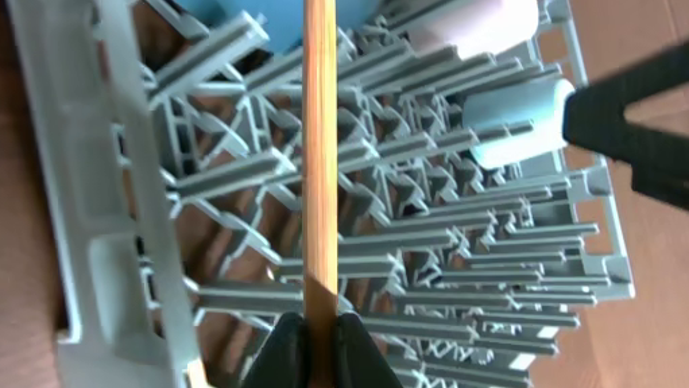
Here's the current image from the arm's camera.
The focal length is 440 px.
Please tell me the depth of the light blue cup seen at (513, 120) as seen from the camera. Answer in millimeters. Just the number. 382
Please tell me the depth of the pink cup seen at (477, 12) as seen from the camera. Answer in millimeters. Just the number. 330
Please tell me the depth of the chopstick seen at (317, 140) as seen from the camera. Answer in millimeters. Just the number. 96
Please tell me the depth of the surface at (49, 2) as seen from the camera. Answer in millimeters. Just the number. 138
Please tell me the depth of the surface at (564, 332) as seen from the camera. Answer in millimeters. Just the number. 606
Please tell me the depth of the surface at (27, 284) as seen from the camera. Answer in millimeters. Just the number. 172
